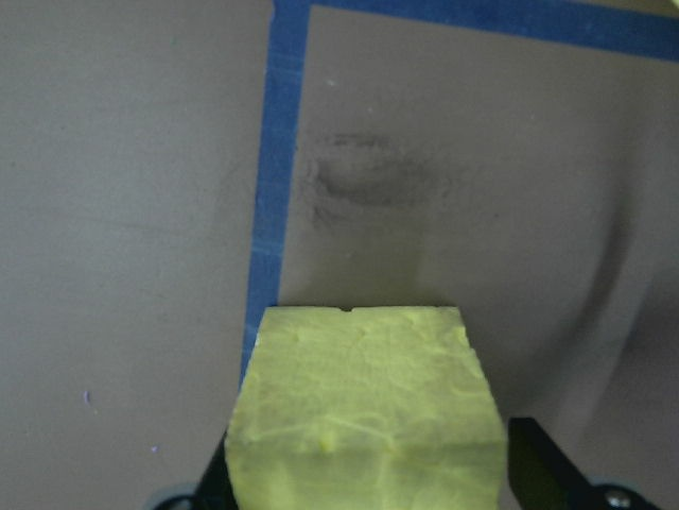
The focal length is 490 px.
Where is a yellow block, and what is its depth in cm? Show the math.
Position in the image: (366, 411)
Edges: (236, 408), (495, 408)
Apparent size = 495 - 236 = 259 px
True size ≈ 6.0 cm
Distance from the camera = focal length × true size / apparent size = 490 × 6.0 / 259 = 11.4 cm
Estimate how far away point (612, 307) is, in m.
0.158
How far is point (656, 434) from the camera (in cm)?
17.7
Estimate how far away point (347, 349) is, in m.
0.135
